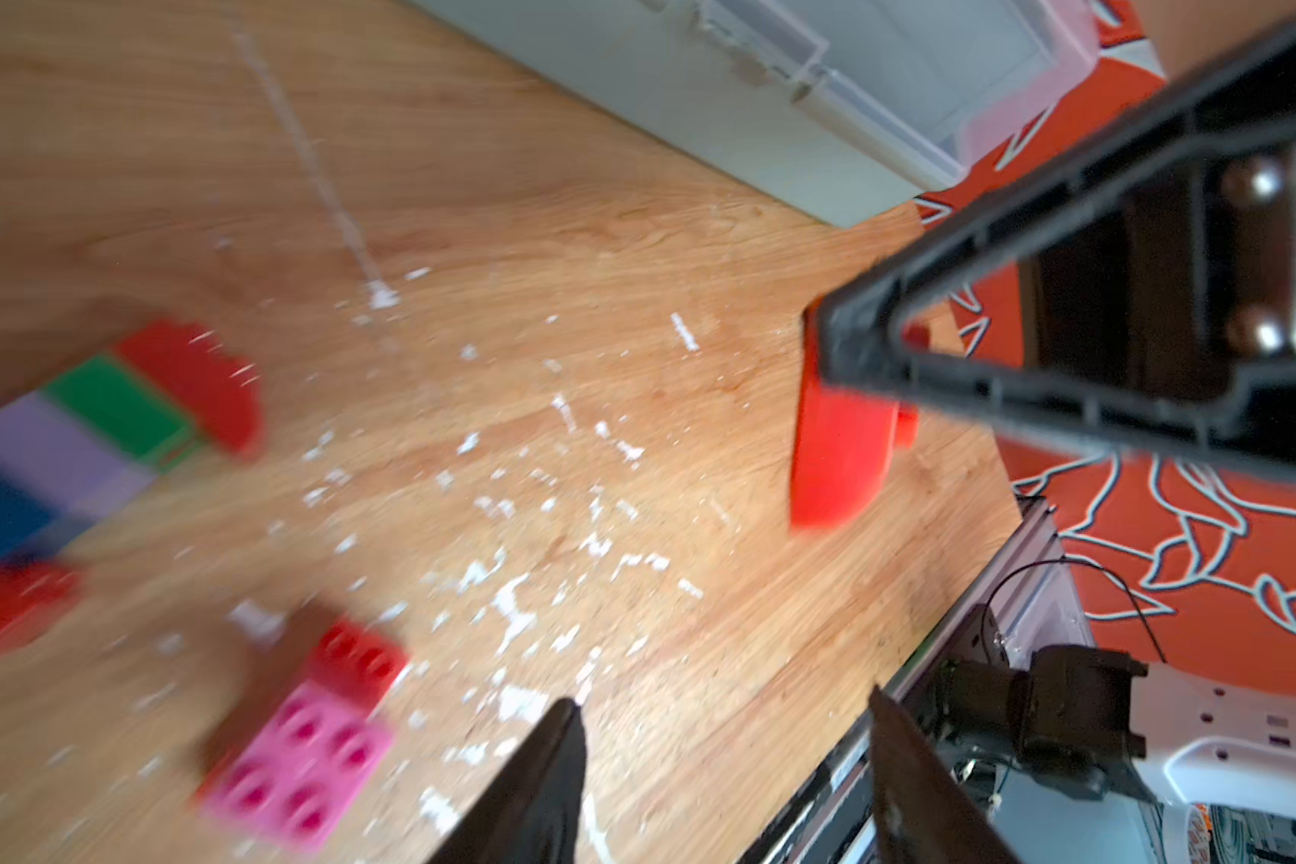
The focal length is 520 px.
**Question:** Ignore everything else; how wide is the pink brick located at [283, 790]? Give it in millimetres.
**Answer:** 41 millimetres.

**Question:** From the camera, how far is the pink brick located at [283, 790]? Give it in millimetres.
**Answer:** 183 millimetres.

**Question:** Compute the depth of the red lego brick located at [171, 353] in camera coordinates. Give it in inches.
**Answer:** 7.0 inches.

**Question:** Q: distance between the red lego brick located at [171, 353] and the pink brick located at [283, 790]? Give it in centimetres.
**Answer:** 15.0 centimetres.

